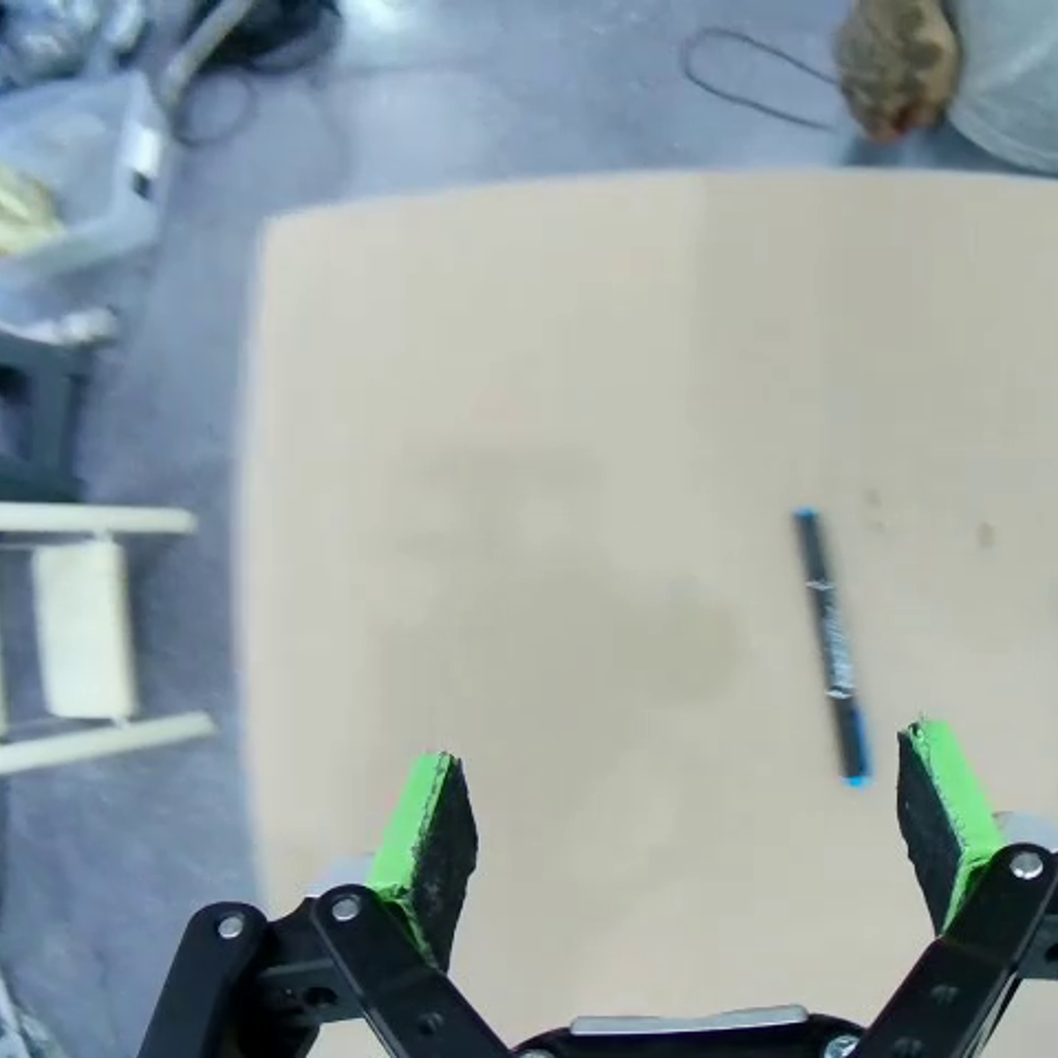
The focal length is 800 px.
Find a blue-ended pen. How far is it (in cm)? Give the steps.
Pixel: (851, 732)
Opposite edges: (805, 508), (860, 784)
Size in pixels = sqrt((860 - 805)^2 + (784 - 508)^2) = 281 px
Physical size: about 13.2 cm
Depth = focal length * physical size / size in pixels = 800 * 13.2 / 281 = 37.6 cm
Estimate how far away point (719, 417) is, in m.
0.368
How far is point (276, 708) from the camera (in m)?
0.377
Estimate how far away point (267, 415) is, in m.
0.383
